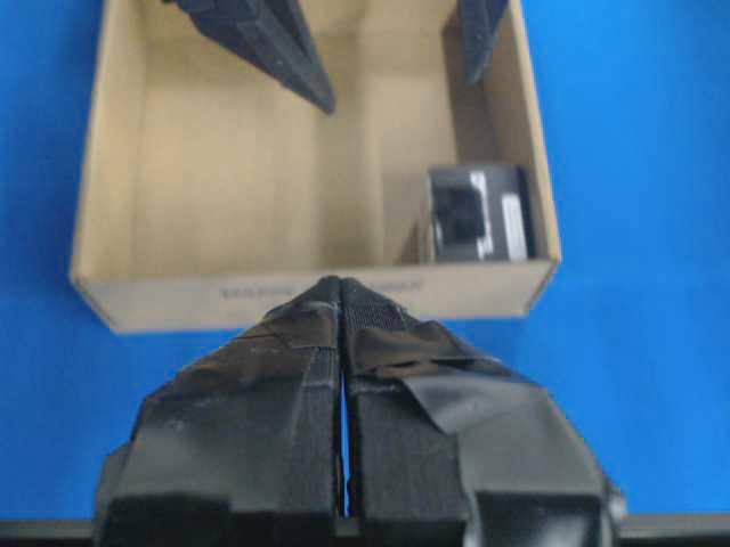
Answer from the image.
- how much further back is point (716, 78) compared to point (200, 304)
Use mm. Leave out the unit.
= 93
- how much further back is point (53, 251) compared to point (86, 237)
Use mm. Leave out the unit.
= 64
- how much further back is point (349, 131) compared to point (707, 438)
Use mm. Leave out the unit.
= 66
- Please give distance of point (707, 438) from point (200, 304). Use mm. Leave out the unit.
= 234
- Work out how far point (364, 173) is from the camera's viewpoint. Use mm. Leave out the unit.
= 378
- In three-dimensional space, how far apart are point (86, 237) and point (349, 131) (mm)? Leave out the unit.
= 154
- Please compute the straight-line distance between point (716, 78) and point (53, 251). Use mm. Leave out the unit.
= 374
